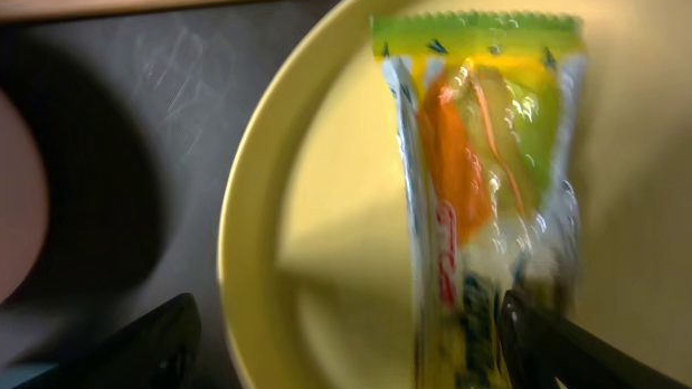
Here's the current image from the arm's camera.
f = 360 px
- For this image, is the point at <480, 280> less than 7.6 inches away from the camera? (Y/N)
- Y.
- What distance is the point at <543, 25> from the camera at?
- Approximately 4.0 inches.
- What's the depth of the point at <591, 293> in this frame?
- Looks like 4.8 inches.
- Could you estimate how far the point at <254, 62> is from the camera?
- Maybe 4.5 inches.
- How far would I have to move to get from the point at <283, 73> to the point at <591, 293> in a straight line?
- Best guess: 4.8 inches.
